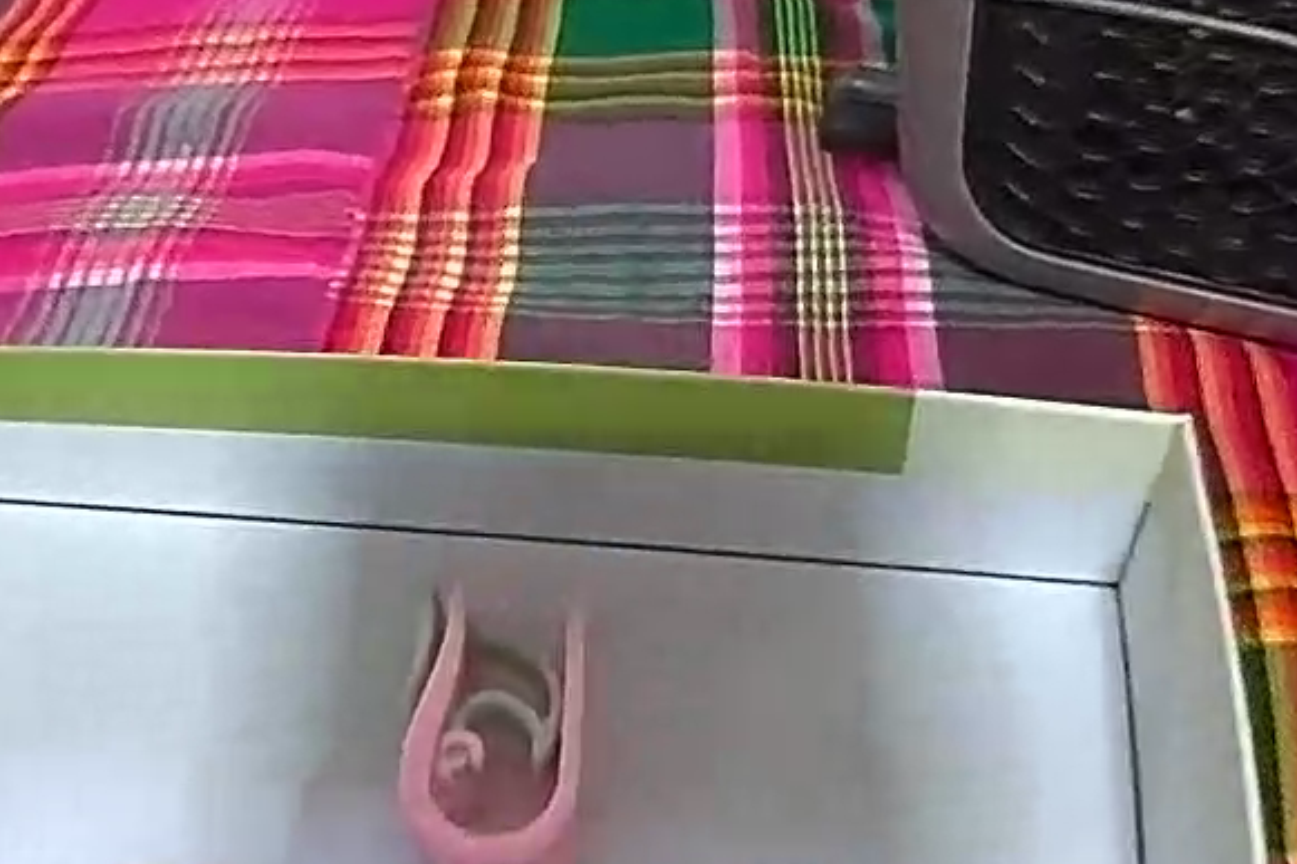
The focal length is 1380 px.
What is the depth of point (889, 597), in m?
0.189
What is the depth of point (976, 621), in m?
0.184
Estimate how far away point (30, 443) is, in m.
0.211
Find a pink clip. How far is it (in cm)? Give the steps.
Pixel: (494, 749)
Edges: (402, 751), (580, 764)
Span in the image = sqrt((580 - 402)**2 + (764 - 751)**2) = 178 px
True span ~ 2.1 cm
Depth = focal length * true span / span in the image = 1380 * 2.1 / 178 = 16.3 cm
